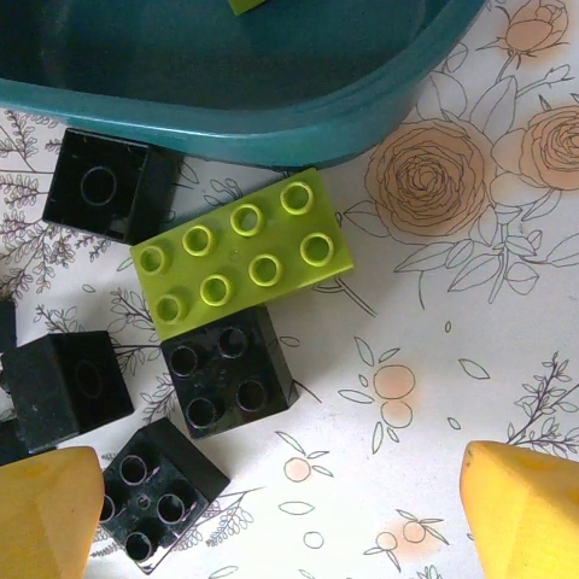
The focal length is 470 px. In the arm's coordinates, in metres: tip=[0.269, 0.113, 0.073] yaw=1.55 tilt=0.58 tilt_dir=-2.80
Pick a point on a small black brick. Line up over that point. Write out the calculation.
Small black brick: pixel (158, 495)
Spot straight below the gripper: (322, 416)
Error right in the picture ~ -0.048 m
Error up in the picture ~ -0.021 m
Picture right, in the arm's axes = (cos(yaw), sin(yaw)) = (cos(1.55), sin(1.55)) = (0.021, 1.000)
Picture up, in the arm's axes = (-sin(yaw), cos(yaw)) = (-1.000, 0.021)
Move = error right * picture right + error up * picture up = -0.048 * (0.021, 1.000) + (-0.021) * (-1.000, 0.021) = (0.020, -0.048) m
Target = tip + move = (0.269, 0.113) + (0.020, -0.048) = (0.289, 0.065) m
Length of the move = sqrt(0.020**2 + (-0.048)**2) = 0.052 m
Already lined up (within 0.02 m)? 0.052 >= 0.02, so no
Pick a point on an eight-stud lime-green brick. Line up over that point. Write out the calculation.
Eight-stud lime-green brick: pixel (243, 247)
Spot straight below the gripper: (322, 416)
Error right in the picture ~ -0.019 m
Error up in the picture ~ 0.053 m
Picture right, in the arm's axes = (cos(yaw), sin(yaw)) = (cos(1.55), sin(1.55)) = (0.021, 1.000)
Picture up, in the arm's axes = (-sin(yaw), cos(yaw)) = (-1.000, 0.021)
Move = error right * picture right + error up * picture up = -0.019 * (0.021, 1.000) + 0.053 * (-1.000, 0.021) = (-0.053, -0.018) m
Target = tip + move = (0.269, 0.113) + (-0.053, -0.018) = (0.216, 0.095) m
Length of the move = sqrt((-0.053)**2 + (-0.018)**2) = 0.056 m
Already lined up (within 0.02 m)? 0.056 >= 0.02, so no
